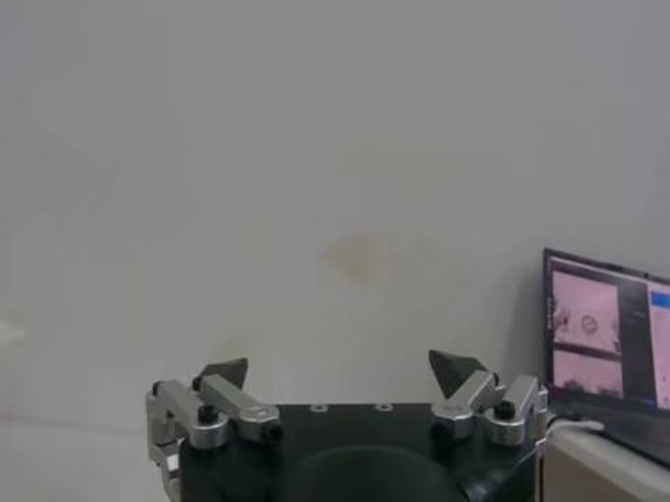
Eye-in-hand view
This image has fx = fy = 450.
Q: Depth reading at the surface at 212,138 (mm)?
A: 658 millimeters
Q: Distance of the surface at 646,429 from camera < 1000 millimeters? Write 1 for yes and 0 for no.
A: 1
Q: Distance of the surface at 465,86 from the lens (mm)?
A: 745 millimeters
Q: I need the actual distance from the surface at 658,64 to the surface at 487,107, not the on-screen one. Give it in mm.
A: 358 millimeters
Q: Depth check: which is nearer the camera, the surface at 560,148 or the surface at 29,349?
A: the surface at 29,349
